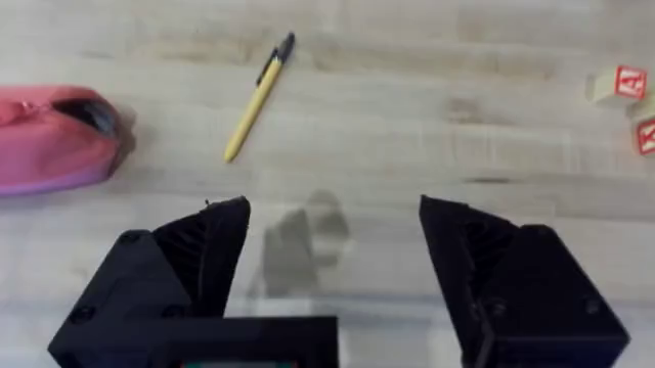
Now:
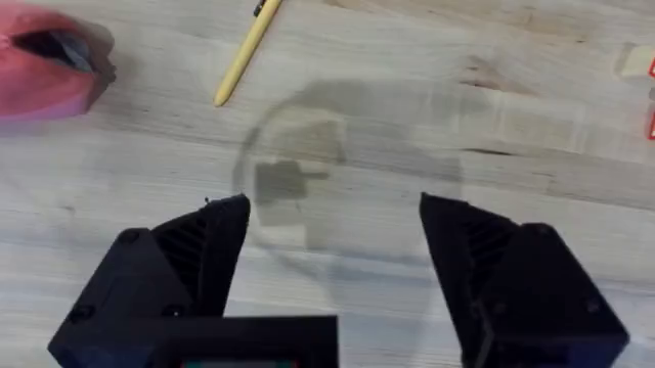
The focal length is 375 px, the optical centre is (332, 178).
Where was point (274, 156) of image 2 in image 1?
[282, 204]
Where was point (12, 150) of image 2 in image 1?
[36, 221]
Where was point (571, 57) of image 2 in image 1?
[542, 91]
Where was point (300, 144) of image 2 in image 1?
[306, 191]
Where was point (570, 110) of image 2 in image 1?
[556, 136]
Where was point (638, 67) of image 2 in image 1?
[604, 91]
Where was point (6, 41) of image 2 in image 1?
[47, 105]
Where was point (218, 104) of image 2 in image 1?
[227, 160]
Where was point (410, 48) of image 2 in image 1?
[396, 97]
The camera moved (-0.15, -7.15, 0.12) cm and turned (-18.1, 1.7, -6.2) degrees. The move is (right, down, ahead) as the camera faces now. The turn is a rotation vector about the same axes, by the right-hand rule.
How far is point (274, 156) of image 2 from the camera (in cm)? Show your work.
In image 1: (282, 204)
Lens distortion: small
Without the rotation = (282, 204) rotated by (18.1, -1.7, 6.2) degrees = (273, 77)
Shift in y = 77 - 156 = -79 px
Pixels from centre = 77 - 178 = -101 px
Depth = (focal length * move down - pixels from centre * move ahead) / shift = (375 * (-7.15) - (-101) * 0.12) / (-79) = (-2681.25 - (-12.12)) / (-79) = -2669.13 / (-79) = 33.8 cm
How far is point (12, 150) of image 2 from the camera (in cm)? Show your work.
In image 1: (36, 221)
Lens distortion: small
Without the rotation = (36, 221) rotated by (18.1, -1.7, 6.2) degrees = (12, 66)
Shift in y = 66 - 150 = -84 px
Pixels from centre = 66 - 178 = -112 px
Depth = (focal length * move down - pixels from centre * move ahead) / shift = (375 * (-7.15) - (-112) * 0.12) / (-84) = (-2681.25 - (-13.44)) / (-84) = -2667.81 / (-84) = 31.8 cm
